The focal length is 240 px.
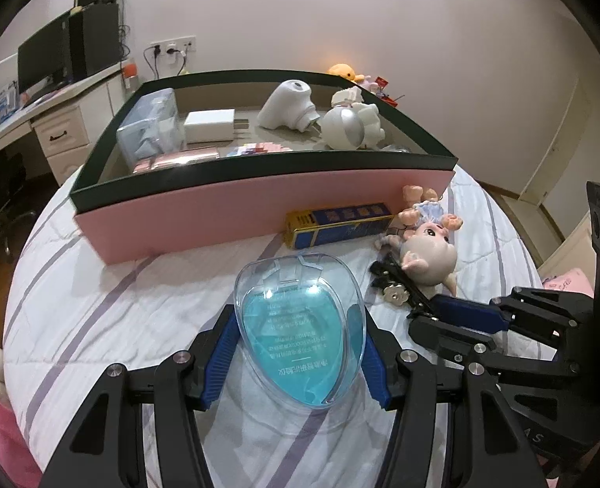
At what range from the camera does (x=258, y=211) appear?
0.138 metres

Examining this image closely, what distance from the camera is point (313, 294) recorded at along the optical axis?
0.115 m

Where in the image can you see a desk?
[43, 118]

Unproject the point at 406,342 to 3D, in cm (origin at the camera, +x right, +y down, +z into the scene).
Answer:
(6.2, 5.7, 12.3)

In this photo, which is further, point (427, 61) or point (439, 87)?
point (439, 87)

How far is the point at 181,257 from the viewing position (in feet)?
0.441

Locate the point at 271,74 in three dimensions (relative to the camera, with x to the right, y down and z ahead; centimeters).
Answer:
(-3.6, -22.6, 26.4)

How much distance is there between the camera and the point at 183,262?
0.434 feet

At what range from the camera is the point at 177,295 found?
0.118 m

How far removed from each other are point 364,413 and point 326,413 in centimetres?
2.0

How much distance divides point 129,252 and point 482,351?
0.650 feet

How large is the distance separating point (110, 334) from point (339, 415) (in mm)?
125

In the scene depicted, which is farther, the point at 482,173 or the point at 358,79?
the point at 482,173

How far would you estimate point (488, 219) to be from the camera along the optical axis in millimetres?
221

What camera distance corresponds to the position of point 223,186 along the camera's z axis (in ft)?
0.379

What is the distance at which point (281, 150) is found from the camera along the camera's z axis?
0.170 m

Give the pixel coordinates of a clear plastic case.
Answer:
(300,334)

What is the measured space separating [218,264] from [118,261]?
68 mm

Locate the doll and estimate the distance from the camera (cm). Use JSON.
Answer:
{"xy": [428, 252], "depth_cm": 13.1}

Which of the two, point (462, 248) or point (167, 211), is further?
point (462, 248)
